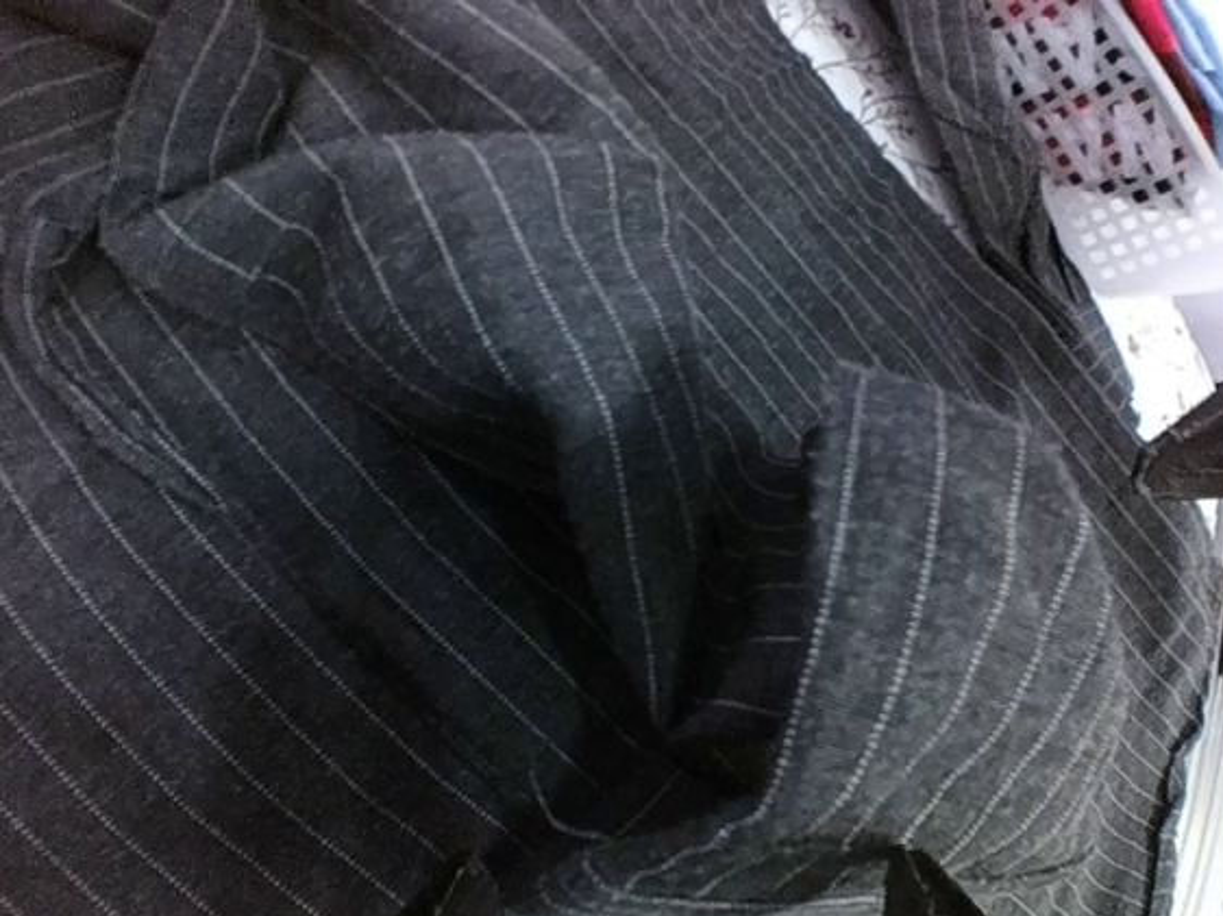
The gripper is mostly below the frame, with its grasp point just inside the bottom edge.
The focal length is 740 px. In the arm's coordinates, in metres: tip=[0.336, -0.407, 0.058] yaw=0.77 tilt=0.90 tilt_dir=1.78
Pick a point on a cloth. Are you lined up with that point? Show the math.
Cloth: at (534, 466)
Spot straight below the gripper: (669, 880)
Gap right in the picture: about -0.012 m
Gap up in the picture: about 0.070 m
Picture right, in the arm's axes = (cos(yaw), sin(yaw)) = (cos(0.77), sin(0.77)) = (0.718, 0.696)
Picture up, in the arm's axes = (-sin(yaw), cos(yaw)) = (-0.696, 0.718)
Move = gap right * picture right + gap up * picture up = -0.012 * (0.718, 0.696) + 0.070 * (-0.696, 0.718) = (-0.057, 0.042) m
Target = tip + move = (0.336, -0.407) + (-0.057, 0.042) = (0.279, -0.365) m
Length of the move = sqrt((-0.057)^2 + 0.042^2) = 0.071 m
Lined up (within 0.02 m)? 0.071 >= 0.02, so no
